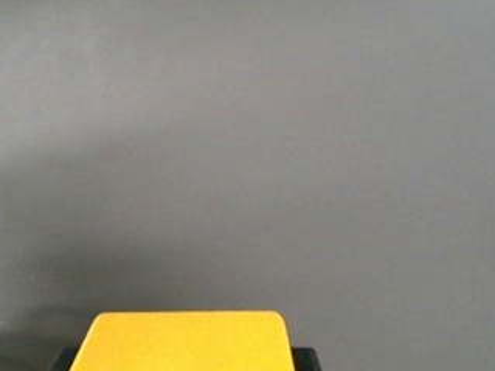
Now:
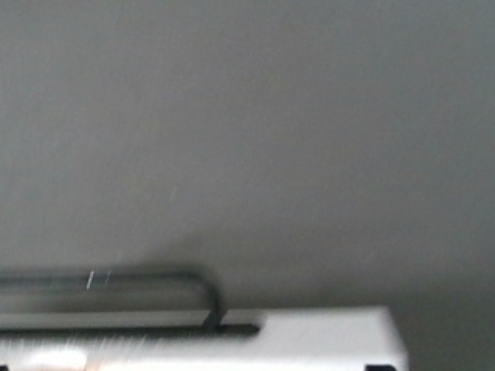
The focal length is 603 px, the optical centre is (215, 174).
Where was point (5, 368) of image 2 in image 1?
on the gripper
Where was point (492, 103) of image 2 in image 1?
[267, 267]
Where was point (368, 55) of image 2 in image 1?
[181, 213]
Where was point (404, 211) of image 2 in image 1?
hidden
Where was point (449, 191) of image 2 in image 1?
hidden
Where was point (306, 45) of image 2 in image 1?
[136, 196]
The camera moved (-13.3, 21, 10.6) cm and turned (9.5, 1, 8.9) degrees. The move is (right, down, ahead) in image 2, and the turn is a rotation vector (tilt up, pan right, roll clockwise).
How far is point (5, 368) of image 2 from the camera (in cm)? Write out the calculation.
Same point in image 1: it moves with the camera, so can't triangulate
Estimated depth: about 15.3 cm
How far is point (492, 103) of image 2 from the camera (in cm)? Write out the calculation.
Same point in image 1: (267, 267)
Lens distortion: small
Without the rotation = (267, 267) rotated by (-9.5, -1, -8.9) degrees = (281, 364)
Disparity in y = 364 - 103 = 261 px
Pixels from centre = 364 - 174 = 190 px
Depth = (focal length * move down - pixels from centre * move ahead) / disparity = (603 * 21 - 190 * 10.6) / 261 = (12663 - 2014) / 261 = 10649 / 261 = 40.8 cm
